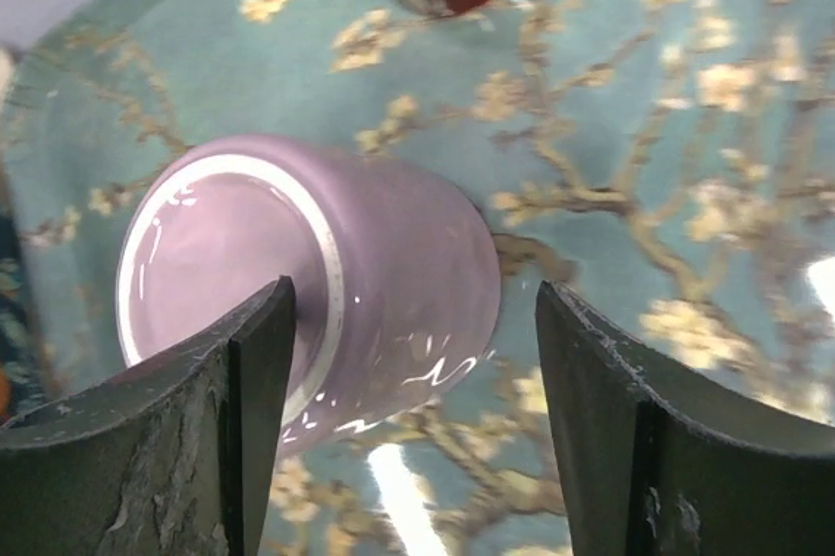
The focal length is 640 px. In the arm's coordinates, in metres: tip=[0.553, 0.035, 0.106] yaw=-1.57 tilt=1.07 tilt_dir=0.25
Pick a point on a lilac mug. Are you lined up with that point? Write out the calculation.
Lilac mug: at (267, 207)
Spot straight below the gripper: (509, 298)
Error right in the image ≈ -0.032 m
Error up in the image ≈ 0.020 m
Image right, in the arm's axes = (cos(yaw), sin(yaw)) = (cos(-1.57), sin(-1.57)) = (0.001, -1.000)
Image up, in the arm's axes = (-sin(yaw), cos(yaw)) = (1.000, 0.001)
Move = error right · image right + error up · image up = -0.032 · (0.001, -1.000) + 0.020 · (1.000, 0.001) = (0.020, 0.032) m
New position = tip + move = (0.553, 0.035) + (0.020, 0.032) = (0.573, 0.067) m
Length of the move = √(0.020² + 0.032²) = 0.038 m
Lined up (within 0.02 m)? 0.038 ≥ 0.02, so no
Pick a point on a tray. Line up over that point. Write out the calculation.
Tray: at (778, 181)
Spot straight below the gripper: (509, 298)
Error right in the image ≈ 0.084 m
Error up in the image ≈ 0.035 m
Image right, in the arm's axes = (cos(yaw), sin(yaw)) = (cos(-1.57), sin(-1.57)) = (0.001, -1.000)
Image up, in the arm's axes = (-sin(yaw), cos(yaw)) = (1.000, 0.001)
Move = error right · image right + error up · image up = 0.084 · (0.001, -1.000) + 0.035 · (1.000, 0.001) = (0.035, -0.084) m
New position = tip + move = (0.553, 0.035) + (0.035, -0.084) = (0.588, -0.049) m
Length of the move = √(0.035² + (-0.084)²) = 0.091 m
Lined up before moving (within 0.02 m)? 0.091 ≥ 0.02, so no
